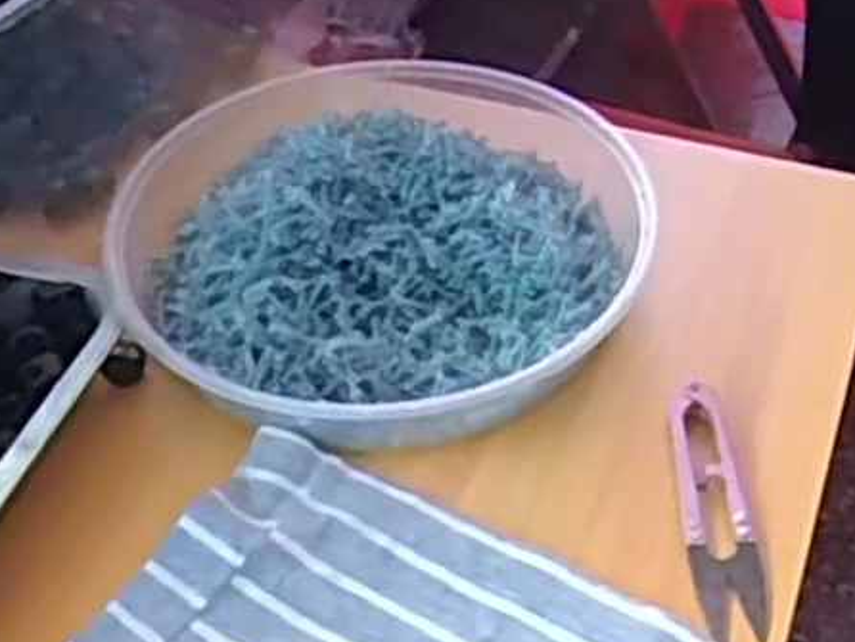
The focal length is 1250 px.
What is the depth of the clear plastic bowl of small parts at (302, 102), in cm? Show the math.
Edge pixels: (101, 256), (654, 256)
Actual size ≈ 23.4 cm
Size in the image = 654 - 101 = 553 px
Depth = focal length * actual size / size in the image = 1250 * 23.4 / 553 = 52.9 cm
